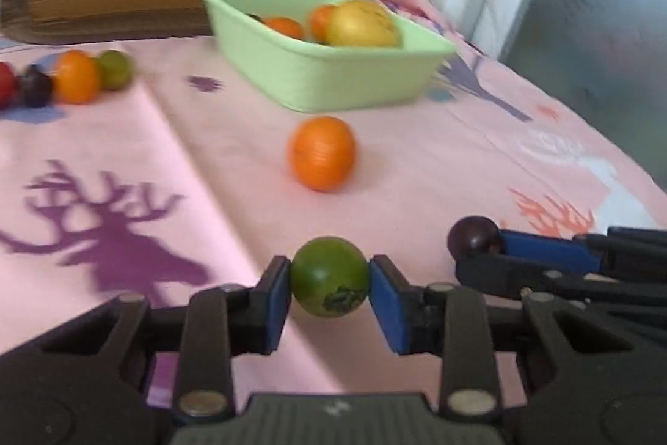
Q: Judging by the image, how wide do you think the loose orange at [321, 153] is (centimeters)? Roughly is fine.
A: Approximately 4 cm.
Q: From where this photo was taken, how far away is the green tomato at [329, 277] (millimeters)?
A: Approximately 141 mm.
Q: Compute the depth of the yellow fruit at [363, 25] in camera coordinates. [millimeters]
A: Approximately 369 mm.
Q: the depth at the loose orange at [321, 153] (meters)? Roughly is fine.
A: Approximately 0.23 m.
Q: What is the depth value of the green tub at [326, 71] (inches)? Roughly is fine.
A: Approximately 11 in.
